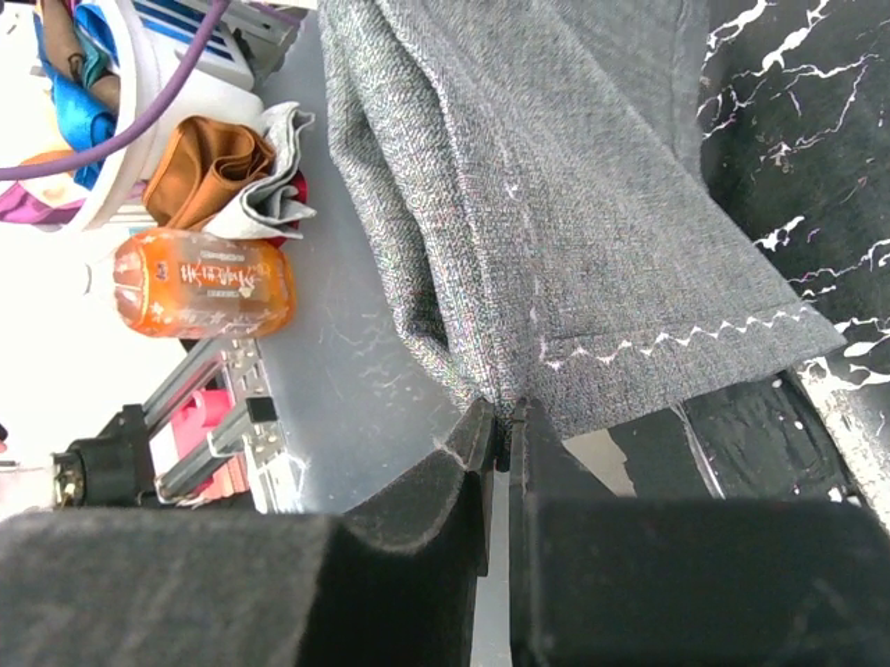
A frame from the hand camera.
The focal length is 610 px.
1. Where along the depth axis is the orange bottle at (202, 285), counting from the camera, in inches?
Approx. 22.2in.
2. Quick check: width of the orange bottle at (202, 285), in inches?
Approx. 4.0in.
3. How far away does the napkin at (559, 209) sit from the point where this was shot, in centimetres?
Approx. 17.0cm.
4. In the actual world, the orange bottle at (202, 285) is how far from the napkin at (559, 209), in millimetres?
Approx. 508mm.
